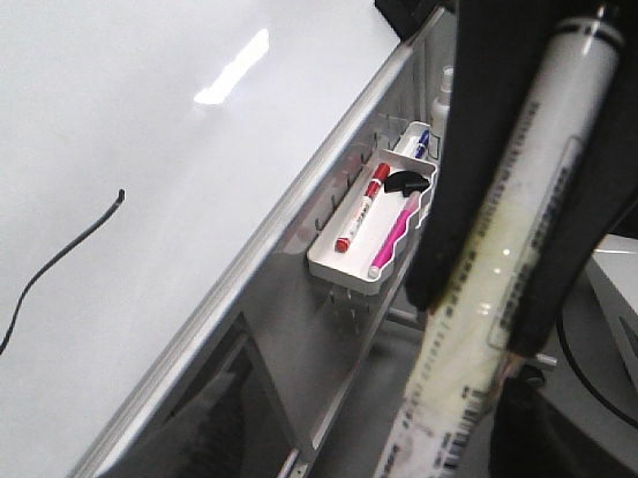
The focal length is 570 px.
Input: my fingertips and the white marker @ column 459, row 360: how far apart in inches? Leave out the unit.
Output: 1.1
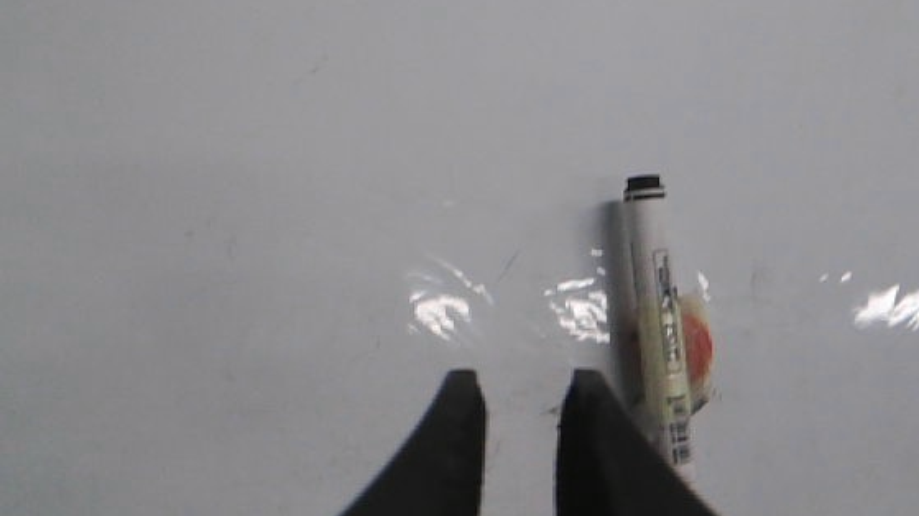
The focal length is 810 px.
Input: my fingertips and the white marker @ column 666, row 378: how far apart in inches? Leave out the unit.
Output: 7.0
